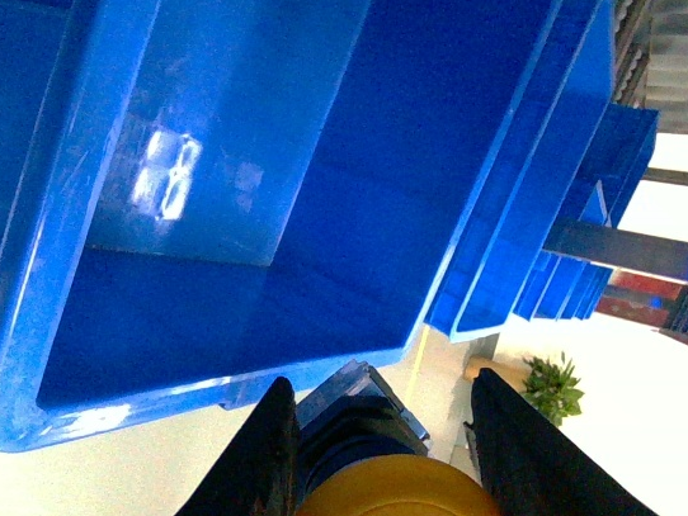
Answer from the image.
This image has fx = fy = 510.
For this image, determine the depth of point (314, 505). About 75 mm.
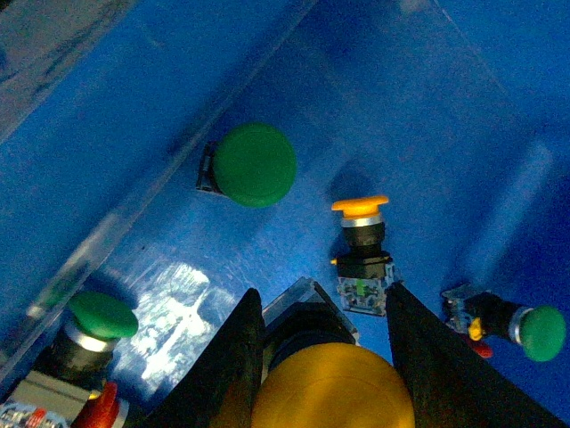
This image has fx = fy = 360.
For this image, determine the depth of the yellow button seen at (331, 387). About 76 mm.
